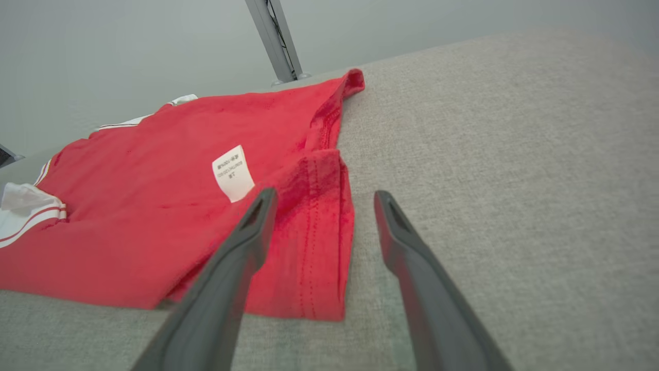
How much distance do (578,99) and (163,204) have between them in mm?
326

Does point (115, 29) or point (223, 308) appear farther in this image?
point (115, 29)

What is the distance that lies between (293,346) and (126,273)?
0.383 feet

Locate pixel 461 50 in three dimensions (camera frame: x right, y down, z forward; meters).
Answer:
(0.148, -0.148, 0.277)

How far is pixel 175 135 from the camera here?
26.8 cm

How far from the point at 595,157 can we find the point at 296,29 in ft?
1.77

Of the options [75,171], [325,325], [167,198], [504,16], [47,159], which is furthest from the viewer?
[504,16]

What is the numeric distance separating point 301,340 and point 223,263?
0.07 m

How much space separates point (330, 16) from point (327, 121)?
0.41 metres

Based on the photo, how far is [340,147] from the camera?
0.20 meters

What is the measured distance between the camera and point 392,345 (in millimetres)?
110

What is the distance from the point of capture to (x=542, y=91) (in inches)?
7.70

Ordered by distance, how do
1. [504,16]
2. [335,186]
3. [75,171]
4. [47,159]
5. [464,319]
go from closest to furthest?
[464,319], [335,186], [75,171], [47,159], [504,16]

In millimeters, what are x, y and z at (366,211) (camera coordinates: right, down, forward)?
(24, 18, 157)

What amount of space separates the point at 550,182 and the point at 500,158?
3.0cm

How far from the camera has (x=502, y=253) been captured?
124mm

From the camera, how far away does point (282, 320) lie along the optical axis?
0.416 feet

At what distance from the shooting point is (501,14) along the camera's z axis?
19.16 inches

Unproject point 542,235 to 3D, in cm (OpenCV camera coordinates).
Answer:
(10.9, 2.7, 12.5)

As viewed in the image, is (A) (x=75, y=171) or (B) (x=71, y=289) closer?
(B) (x=71, y=289)

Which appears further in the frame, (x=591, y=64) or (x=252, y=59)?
(x=252, y=59)

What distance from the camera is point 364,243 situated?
14.3 centimetres

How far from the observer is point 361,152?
190 mm
